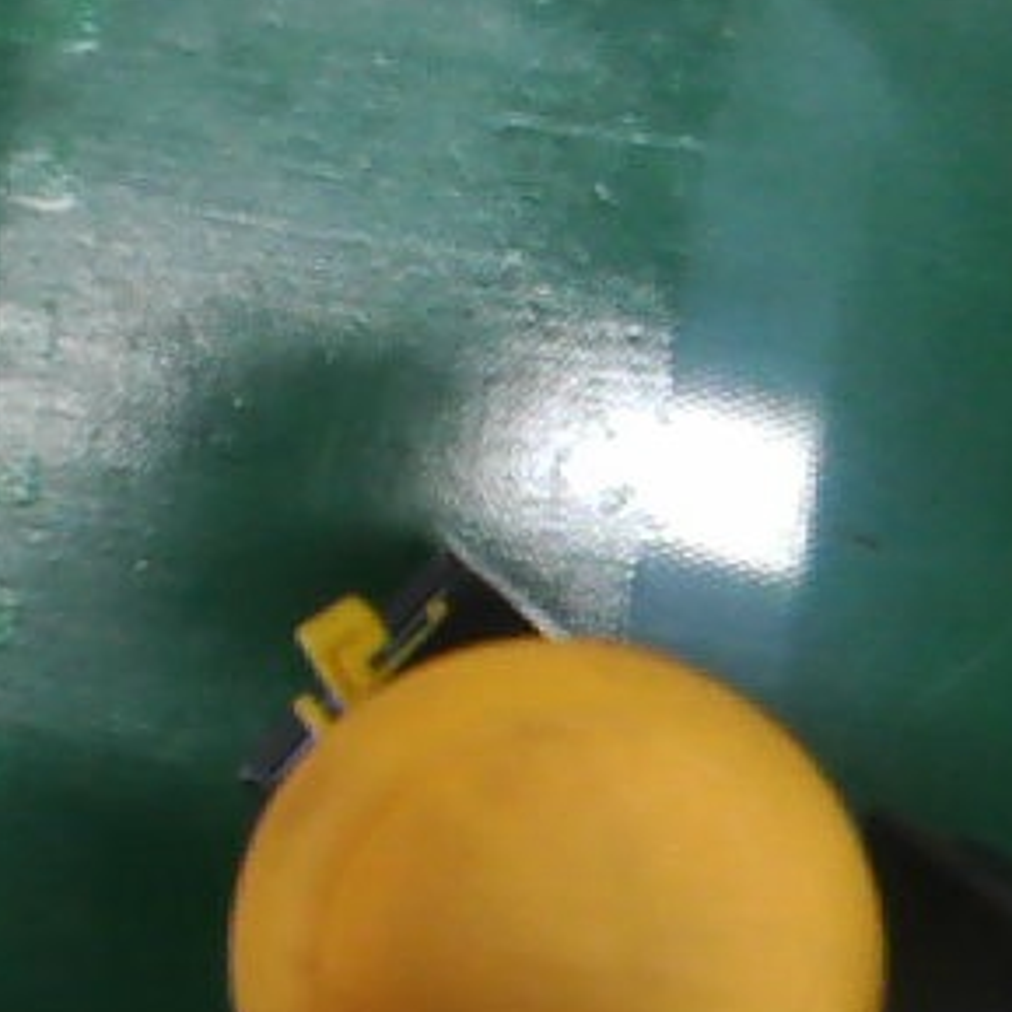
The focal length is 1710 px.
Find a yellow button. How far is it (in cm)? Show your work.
Location: (562, 940)
Edges: (232, 966), (880, 966)
Apparent span = 880 - 232 = 648 px
Actual span: about 4.3 cm
Distance from the camera = focal length * actual span / apparent span = 1710 * 4.3 / 648 = 11.3 cm
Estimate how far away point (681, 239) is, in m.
0.170
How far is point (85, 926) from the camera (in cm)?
17.5
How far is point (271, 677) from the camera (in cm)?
17.3
